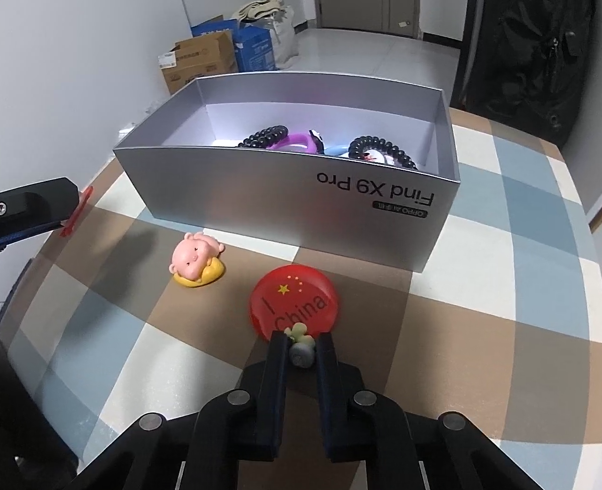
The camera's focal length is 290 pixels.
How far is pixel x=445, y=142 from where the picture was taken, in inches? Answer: 4.8 inches
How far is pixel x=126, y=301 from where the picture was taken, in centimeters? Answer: 14.8 centimeters
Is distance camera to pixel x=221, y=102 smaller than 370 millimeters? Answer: Yes
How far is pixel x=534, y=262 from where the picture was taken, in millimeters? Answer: 136 millimeters
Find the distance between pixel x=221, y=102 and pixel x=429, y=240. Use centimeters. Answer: 18.1 centimeters
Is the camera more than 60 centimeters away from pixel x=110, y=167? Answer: No
